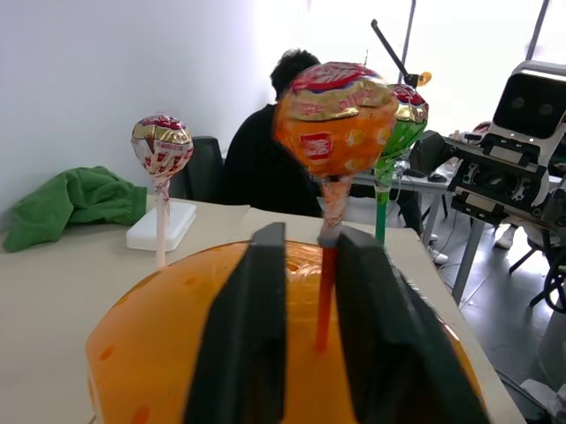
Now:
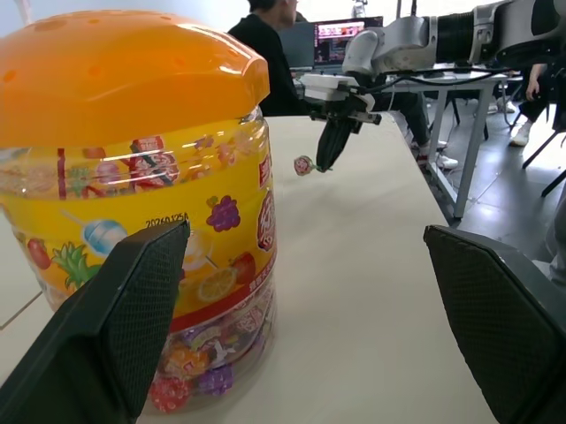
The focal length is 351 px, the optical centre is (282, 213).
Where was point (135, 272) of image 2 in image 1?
on the gripper
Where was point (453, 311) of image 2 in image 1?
on the gripper
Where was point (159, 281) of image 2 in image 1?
on the gripper
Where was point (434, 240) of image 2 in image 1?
on the gripper
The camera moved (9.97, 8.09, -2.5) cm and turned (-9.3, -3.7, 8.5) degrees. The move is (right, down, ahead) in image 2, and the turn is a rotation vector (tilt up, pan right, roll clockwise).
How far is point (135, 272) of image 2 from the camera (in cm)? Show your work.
Same point in image 1: it moves with the camera, so can't triangulate
Estimated depth: about 6.6 cm
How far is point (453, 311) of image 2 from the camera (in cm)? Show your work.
Same point in image 1: it moves with the camera, so can't triangulate
Estimated depth: about 8.6 cm
